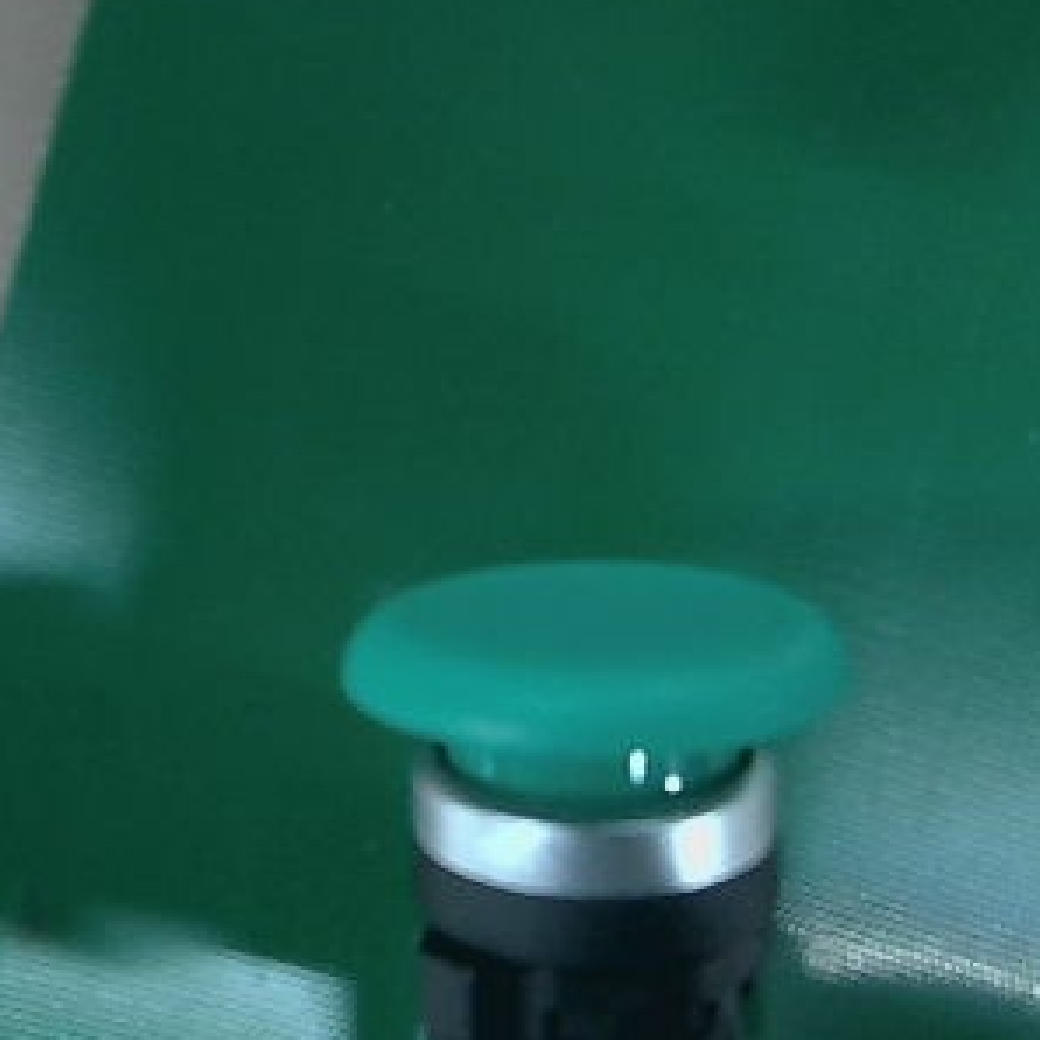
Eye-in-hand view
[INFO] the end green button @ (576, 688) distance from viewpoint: 12.3 cm
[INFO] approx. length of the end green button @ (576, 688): 4.0 cm
